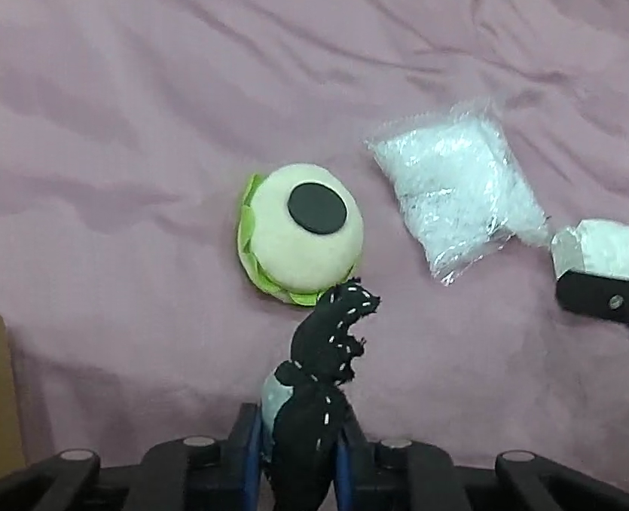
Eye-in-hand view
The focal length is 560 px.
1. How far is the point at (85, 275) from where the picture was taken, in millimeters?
Looks like 214 mm.
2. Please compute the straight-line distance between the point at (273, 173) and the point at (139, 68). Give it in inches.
Estimated: 3.7 in.
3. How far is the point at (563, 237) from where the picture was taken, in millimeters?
Close to 257 mm.
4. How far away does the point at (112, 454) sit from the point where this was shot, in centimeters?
About 19.1 cm.
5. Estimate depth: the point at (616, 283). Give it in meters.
It's about 0.202 m away.
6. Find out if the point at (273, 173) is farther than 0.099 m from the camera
Yes
